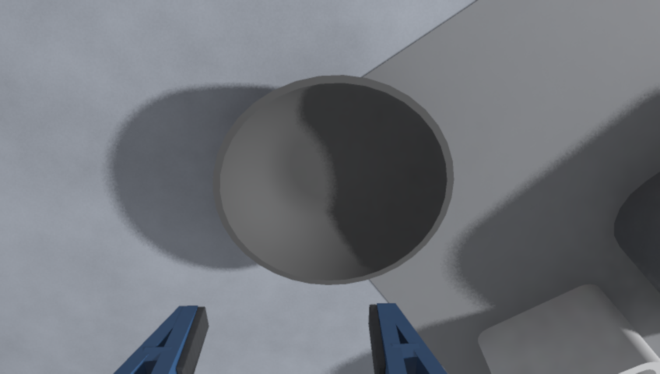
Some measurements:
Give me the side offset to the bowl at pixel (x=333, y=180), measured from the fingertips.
right 1.3 cm
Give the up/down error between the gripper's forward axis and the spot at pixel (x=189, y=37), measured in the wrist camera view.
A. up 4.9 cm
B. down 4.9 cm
A
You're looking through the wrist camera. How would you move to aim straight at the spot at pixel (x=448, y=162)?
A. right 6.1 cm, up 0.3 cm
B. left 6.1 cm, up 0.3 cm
A
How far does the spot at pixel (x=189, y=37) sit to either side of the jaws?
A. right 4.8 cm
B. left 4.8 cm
B
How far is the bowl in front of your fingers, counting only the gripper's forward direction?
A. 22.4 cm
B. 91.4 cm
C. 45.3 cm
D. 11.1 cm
D
